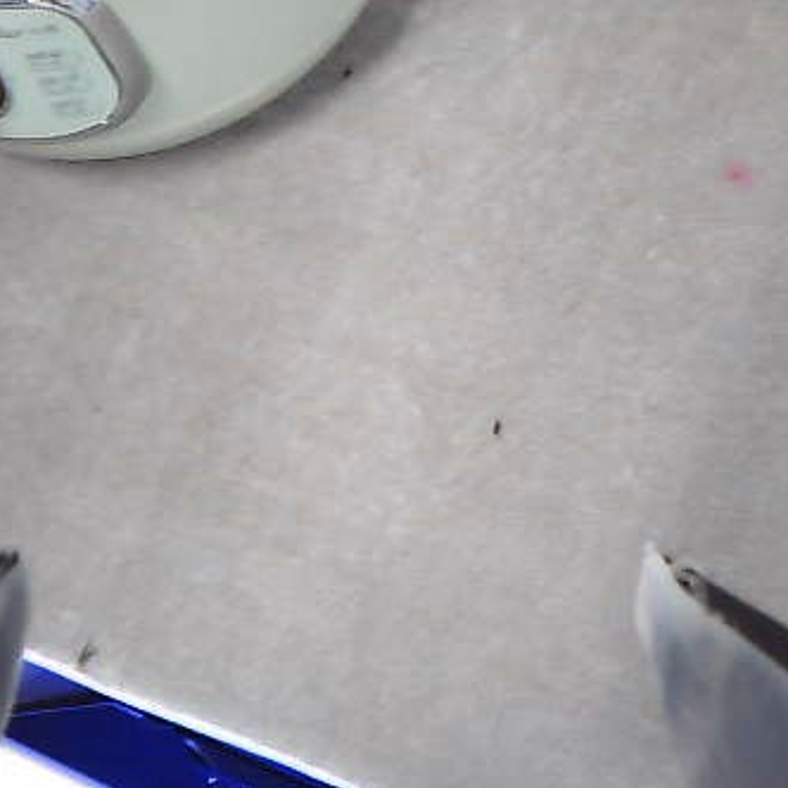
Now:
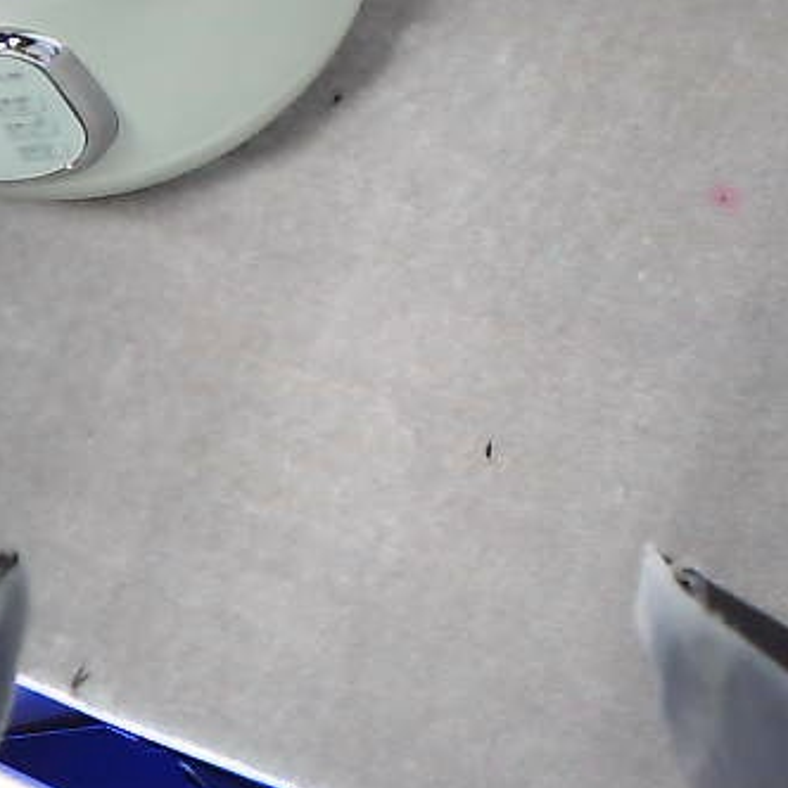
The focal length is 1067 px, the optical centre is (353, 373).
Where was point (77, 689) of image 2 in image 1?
[84, 664]
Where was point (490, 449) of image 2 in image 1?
[498, 427]
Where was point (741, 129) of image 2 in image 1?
[756, 105]
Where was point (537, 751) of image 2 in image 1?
[543, 729]
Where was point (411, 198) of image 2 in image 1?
[421, 174]
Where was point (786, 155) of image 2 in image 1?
out of view
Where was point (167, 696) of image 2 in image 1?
[174, 672]
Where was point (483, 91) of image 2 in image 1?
[494, 66]
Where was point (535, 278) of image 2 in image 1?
[545, 256]
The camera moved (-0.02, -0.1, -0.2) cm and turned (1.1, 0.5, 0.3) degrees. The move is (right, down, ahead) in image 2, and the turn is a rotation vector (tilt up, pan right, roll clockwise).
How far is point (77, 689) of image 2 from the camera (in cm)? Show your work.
Same point in image 1: (84, 664)
Lens distortion: small
With the camera's turn undone = (84, 664) rotated by (-1.1, -0.5, -0.3) degrees = (74, 688)
Parallax in x = 74 − 77 = -3 px, too small to triangulate
Estimated depth ≈ 36.4 cm
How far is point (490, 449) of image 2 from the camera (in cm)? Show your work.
Same point in image 1: (498, 427)
Lens distortion: small
With the camera's turn undone = (498, 427) rotated by (-1.1, -0.5, -0.3) degrees = (489, 447)
Parallax in y = 447 − 449 = -2 px, too small to triangulate
Estimated depth ≈ 37.8 cm
